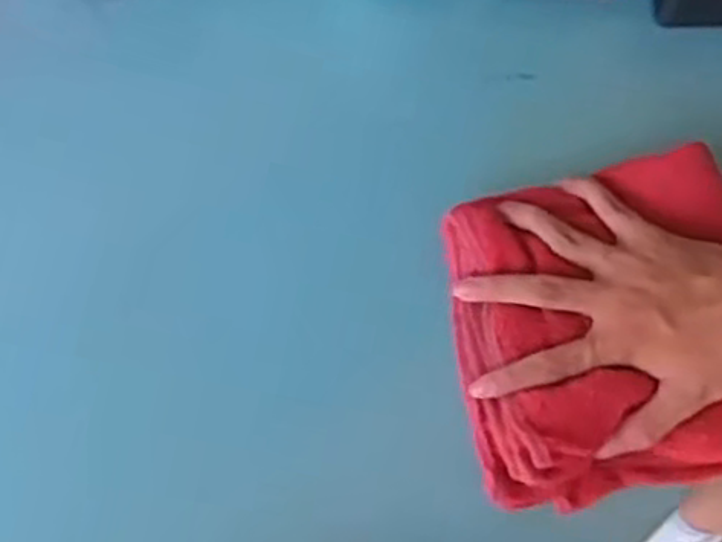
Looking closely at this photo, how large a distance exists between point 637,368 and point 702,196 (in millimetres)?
107

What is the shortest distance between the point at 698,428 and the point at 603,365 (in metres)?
0.058

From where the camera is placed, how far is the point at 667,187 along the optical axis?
603 mm

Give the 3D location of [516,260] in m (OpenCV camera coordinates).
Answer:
(0.086, -0.006, 0.592)

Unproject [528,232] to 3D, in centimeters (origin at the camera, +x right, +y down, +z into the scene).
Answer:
(9.5, -2.2, 60.4)

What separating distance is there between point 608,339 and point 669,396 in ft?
0.138

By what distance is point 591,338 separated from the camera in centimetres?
57.5

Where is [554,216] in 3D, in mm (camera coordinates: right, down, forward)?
(110, -31, 604)

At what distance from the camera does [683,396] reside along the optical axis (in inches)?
22.19

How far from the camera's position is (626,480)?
22.93 inches

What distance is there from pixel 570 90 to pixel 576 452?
1.413 ft

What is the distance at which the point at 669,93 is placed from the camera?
2.812ft

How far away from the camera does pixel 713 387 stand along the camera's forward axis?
560 millimetres

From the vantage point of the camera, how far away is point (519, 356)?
1.935 feet

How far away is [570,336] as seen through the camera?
587mm

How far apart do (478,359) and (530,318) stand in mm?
37

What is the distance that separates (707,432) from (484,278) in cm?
14.2

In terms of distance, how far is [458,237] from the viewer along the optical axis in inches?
23.85
